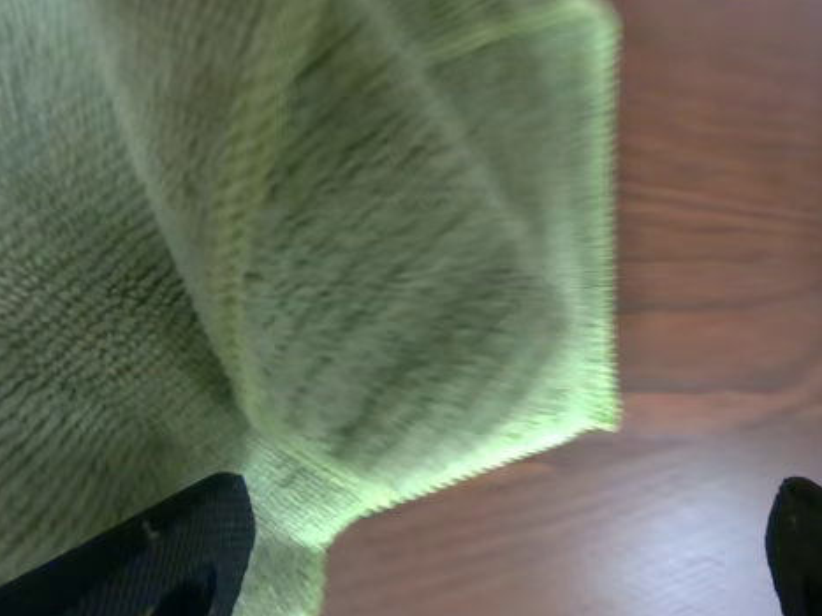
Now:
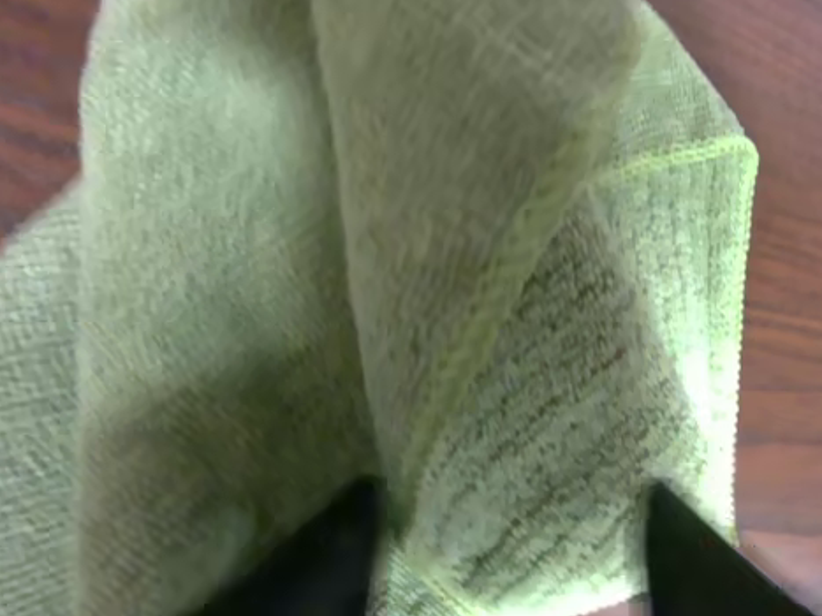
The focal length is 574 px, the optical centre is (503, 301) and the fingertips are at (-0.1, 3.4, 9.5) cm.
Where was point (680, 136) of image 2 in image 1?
[520, 2]
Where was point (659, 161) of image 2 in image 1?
[501, 29]
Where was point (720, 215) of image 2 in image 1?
[581, 87]
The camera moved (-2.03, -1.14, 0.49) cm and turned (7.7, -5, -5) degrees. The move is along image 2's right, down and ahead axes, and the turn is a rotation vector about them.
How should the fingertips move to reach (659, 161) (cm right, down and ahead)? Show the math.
Same point in image 1: (501, 29)
Lens distortion: small
With the camera's turn undone = (501, 29) rotated by (-7.7, 5, 5) degrees = (569, 120)
Parallax in x = 569 - 659 = -90 px
Pixels from centre = 569 - 503 = 66 px
Depth = (focal length * move right - pixels from centre * move ahead) / parallax = (574 * (-2.03) - 66 * 0.49) / (-90) = (-1165.22 - 32.34) / (-90) = -1197.56 / (-90) = 13.3 cm
Right of the camera = (x - centre x) * depth / focal length = (659 - 503) * 13.3 / 574 = 3.6 cm
Down from the camera = (y - centre y) * depth / focal length = (161 - 301) * 13.3 / 574 = -3.2 cm
Offset = (right, down, depth) - fingertips = (3.6, -3.2, 13.3) - (-0.1, 3.4, 9.5) = (3.7, -6.6, 3.8) cm
Would closing now pinch that exact spot? no
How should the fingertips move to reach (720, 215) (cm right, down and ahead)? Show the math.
Same point in image 1: (581, 87)
Lens distortion: small
With the camera's turn undone = (581, 87) rotated by (-7.7, 5, 5) degrees = (643, 178)
Parallax in x = 643 - 720 = -77 px
Pixels from centre = 643 - 503 = 140 px
Depth = (focal length * move right - pixels from centre * move ahead) / parallax = (574 * (-2.03) - 140 * 0.49) / (-77) = (-1165.22 - 68.6) / (-77) = -1233.82 / (-77) = 16.0 cm
Right of the camera = (x - centre x) * depth / focal length = (720 - 503) * 16.0 / 574 = 6.0 cm
Down from the camera = (y - centre y) * depth / focal length = (215 - 301) * 16.0 / 574 = -2.4 cm
Offset = (right, down, depth) - fingertips = (6.0, -2.4, 16.0) - (-0.1, 3.4, 9.5) = (6.1, -5.8, 6.5) cm
Would closing now pinch that exact spot? no
